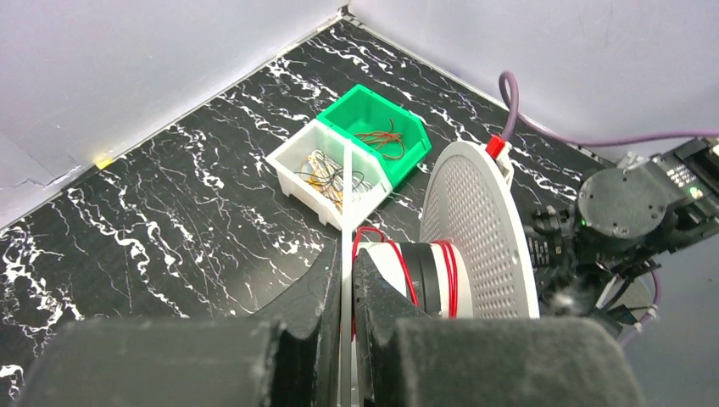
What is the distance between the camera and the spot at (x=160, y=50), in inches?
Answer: 26.2
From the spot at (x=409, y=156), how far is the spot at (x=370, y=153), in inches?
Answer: 3.3
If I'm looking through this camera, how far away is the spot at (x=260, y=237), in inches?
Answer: 24.1
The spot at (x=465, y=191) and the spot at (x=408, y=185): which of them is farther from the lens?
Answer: spot at (x=408, y=185)
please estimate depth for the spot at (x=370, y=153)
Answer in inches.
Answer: 23.9
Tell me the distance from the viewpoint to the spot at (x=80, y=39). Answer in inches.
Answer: 22.2
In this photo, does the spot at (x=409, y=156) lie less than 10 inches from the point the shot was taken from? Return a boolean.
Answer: False
